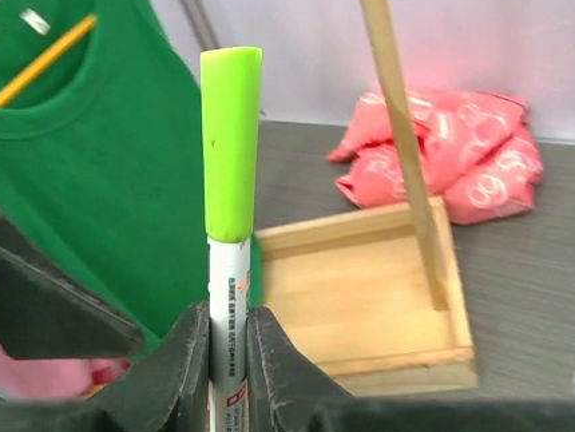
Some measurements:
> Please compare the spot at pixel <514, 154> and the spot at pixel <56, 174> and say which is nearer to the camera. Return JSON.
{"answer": "spot at pixel <56, 174>"}
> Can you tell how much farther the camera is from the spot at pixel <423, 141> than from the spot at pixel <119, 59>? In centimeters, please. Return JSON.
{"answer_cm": 23.6}
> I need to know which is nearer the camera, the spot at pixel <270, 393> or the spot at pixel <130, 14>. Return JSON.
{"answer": "spot at pixel <270, 393>"}
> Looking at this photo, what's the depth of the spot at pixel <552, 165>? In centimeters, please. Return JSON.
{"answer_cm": 71.7}
